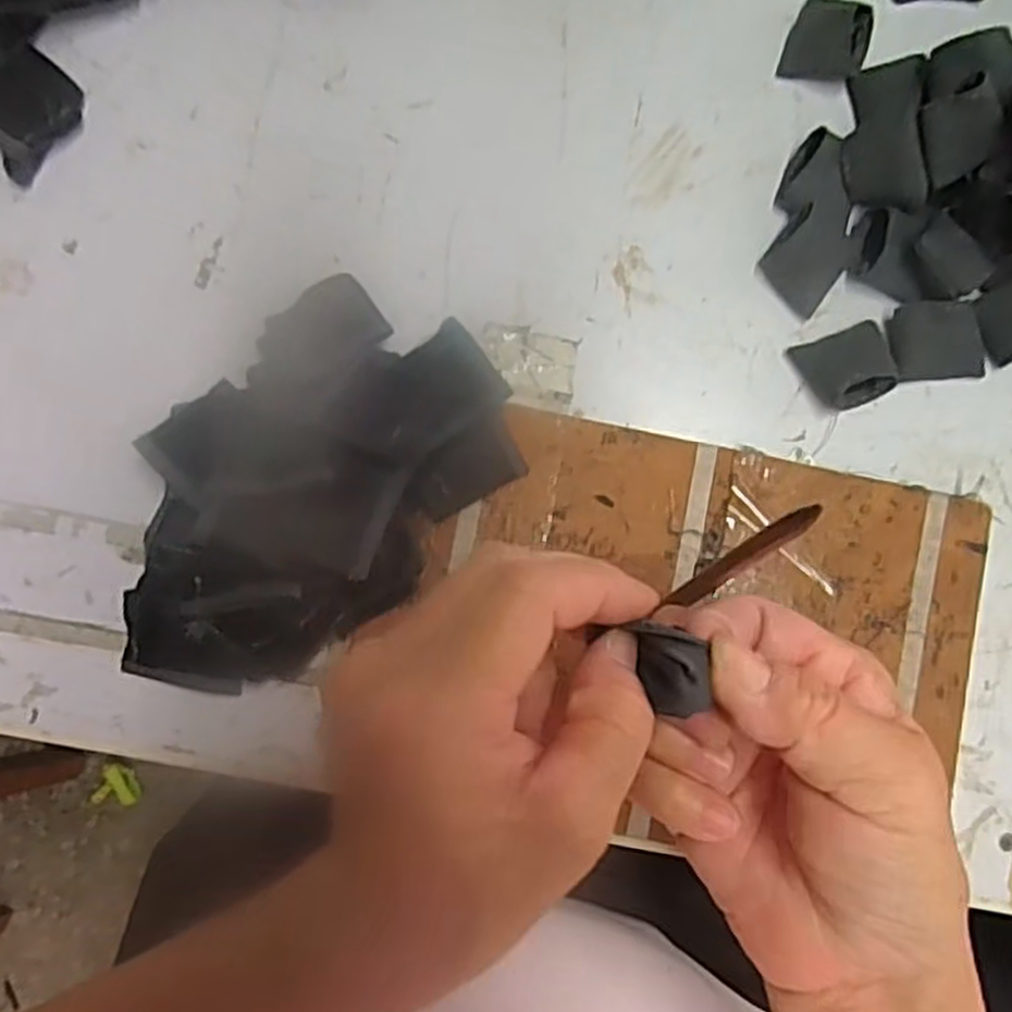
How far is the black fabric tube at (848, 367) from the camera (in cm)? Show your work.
Edge pixels: (802, 384), (890, 353)
Physical span ≈ 4.3 cm
Span in pixels = √((890 − 802)² + (384 − 353)²) = 93 px
Focal length ≈ 850 px
Distance from the camera = focal length × physical span / span in pixels = 850 × 4.3 / 93 = 39.3 cm
